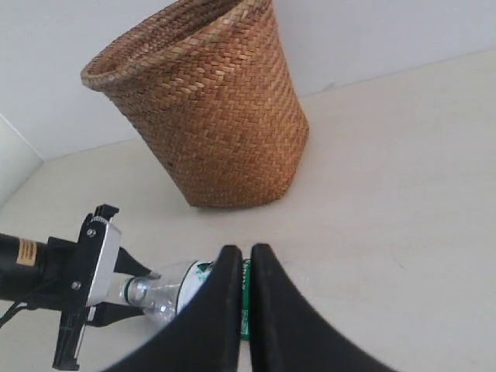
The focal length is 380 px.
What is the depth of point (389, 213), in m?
0.419
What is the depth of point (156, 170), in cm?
74.0
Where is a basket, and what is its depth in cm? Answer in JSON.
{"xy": [210, 116], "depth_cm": 43.0}
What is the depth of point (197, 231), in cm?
54.3
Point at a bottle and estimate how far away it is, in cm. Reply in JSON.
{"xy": [167, 291], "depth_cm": 43.5}
